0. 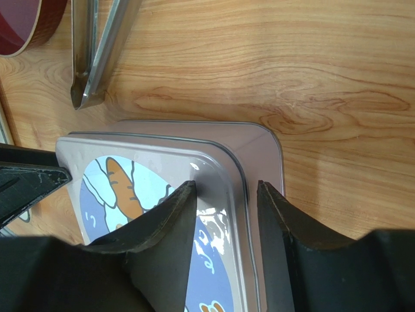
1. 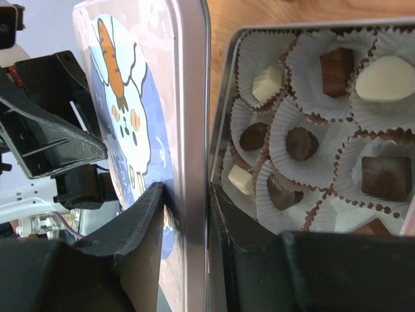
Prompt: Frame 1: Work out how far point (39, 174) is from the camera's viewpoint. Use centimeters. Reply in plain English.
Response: The depth is 23.9 centimetres.

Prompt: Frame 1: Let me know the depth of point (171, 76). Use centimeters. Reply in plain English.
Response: 10.9 centimetres.

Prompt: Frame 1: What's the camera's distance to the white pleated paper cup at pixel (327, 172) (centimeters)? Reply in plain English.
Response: 23.1 centimetres or so.

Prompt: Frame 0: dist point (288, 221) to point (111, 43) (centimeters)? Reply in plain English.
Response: About 21.9 centimetres, straight-line.

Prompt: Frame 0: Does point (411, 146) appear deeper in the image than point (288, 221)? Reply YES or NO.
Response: YES

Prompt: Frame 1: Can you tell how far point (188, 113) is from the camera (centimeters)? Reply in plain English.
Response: Looks like 11.1 centimetres.

